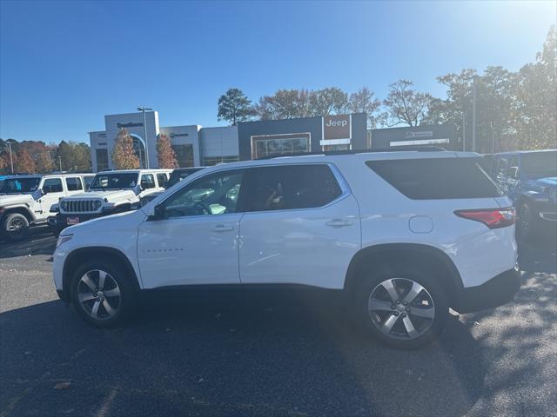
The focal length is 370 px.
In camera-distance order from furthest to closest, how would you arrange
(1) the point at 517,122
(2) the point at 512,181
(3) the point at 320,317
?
1. (1) the point at 517,122
2. (2) the point at 512,181
3. (3) the point at 320,317

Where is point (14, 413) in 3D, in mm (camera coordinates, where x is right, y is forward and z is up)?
(-1995, 2830, -1555)

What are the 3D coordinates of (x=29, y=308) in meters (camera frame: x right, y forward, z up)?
(-3.39, 5.09, -1.37)

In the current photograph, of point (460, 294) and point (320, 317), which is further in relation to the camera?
point (320, 317)

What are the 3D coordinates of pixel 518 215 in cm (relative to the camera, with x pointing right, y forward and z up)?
(540, 845, -15)

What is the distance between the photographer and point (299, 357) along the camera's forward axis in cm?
349

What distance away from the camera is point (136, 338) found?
3982mm

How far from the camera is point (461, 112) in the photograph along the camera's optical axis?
5491 centimetres

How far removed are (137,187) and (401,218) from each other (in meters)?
9.22

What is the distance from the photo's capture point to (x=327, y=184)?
3705mm

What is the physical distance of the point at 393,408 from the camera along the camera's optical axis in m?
2.73

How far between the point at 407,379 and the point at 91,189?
10.7m

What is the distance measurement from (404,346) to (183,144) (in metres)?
41.2

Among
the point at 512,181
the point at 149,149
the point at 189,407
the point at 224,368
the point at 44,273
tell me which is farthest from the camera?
the point at 149,149

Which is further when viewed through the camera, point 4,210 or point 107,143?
point 107,143

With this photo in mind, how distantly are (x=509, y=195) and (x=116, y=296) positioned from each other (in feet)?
29.4

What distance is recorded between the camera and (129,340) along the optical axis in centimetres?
393

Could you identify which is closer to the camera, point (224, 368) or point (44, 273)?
point (224, 368)

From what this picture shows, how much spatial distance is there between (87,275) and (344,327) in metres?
2.88

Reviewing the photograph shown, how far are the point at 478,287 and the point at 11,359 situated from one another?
4.49m

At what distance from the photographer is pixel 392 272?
3.46 m

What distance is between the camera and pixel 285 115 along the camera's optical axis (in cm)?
6206

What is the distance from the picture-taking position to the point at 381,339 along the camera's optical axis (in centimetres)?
355
